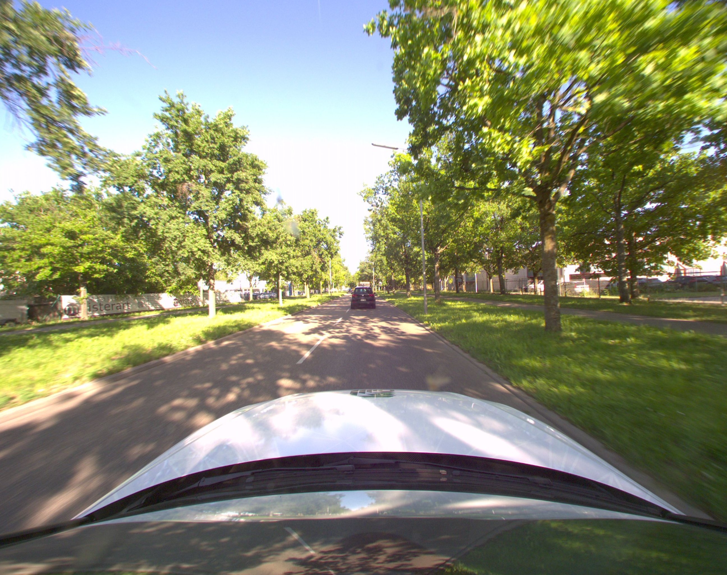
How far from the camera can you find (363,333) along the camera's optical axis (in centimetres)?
916

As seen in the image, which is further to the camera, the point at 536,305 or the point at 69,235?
the point at 69,235

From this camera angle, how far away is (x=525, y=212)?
10.4 m

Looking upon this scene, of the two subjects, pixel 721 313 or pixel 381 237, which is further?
pixel 381 237

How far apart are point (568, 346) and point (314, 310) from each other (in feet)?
58.9

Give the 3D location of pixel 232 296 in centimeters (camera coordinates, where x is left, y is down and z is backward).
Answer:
(2087, 153, -4182)

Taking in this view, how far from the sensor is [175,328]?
11.2 metres

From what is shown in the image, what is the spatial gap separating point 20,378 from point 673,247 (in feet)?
96.8

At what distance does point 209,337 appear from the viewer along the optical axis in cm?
873

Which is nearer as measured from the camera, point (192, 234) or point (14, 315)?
point (192, 234)

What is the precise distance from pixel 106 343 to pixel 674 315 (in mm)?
18428

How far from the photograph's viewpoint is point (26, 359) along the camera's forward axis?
21.7 feet

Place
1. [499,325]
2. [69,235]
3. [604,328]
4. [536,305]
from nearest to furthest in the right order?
[604,328] → [499,325] → [536,305] → [69,235]

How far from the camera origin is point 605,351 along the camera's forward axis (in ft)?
17.2

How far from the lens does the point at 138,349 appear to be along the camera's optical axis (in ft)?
23.8

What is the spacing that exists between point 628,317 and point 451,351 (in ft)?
26.0

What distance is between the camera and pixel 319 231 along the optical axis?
1384 inches

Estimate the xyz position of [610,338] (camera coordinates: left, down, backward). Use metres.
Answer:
(-5.66, 1.21, -6.36)

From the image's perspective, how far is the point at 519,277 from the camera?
172ft

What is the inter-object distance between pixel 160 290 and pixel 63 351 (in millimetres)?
25501

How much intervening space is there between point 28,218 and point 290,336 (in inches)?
775

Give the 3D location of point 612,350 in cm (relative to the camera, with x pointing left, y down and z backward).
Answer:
(-480, 125, -536)

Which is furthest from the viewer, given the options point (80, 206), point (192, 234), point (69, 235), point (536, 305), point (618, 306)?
point (69, 235)
